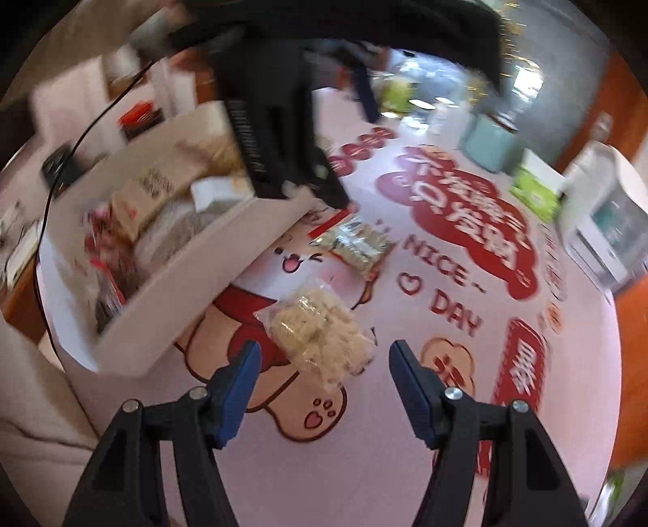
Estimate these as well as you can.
Query: To decrease the gap between the packet at x=316, y=330 and the teal canister at x=489, y=143 by moving only the packet at x=316, y=330, do I sweep it right or left in the image?
Result: right
Query: If the packet at x=316, y=330 is to end up where the teal canister at x=489, y=143 is now, must it go right or left in the camera view?
Result: right
Query: Is a rightward sweep from the image centre the one that risks meeting the white box at x=181, y=290?
Result: no
Query: Suppose both were swapped for identical balls at the same spots. Which ball would appear tinier, the teal canister at x=489, y=143 or the packet at x=316, y=330?
Result: the teal canister
Query: If the camera pans left, will the white box at x=181, y=290 drift toward the middle of the frame?
Result: yes
